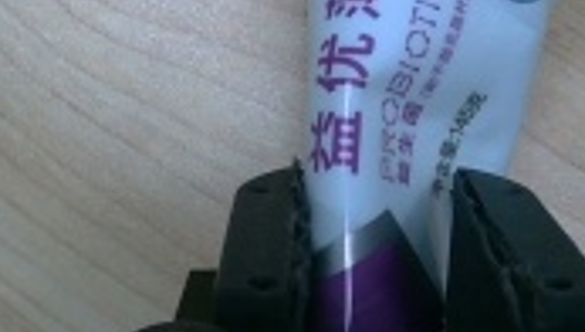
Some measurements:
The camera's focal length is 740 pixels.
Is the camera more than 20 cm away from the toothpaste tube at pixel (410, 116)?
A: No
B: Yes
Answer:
A
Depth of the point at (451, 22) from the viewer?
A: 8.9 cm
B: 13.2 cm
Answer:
A
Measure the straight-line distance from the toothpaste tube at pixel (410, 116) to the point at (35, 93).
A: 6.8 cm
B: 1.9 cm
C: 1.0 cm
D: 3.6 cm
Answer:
A
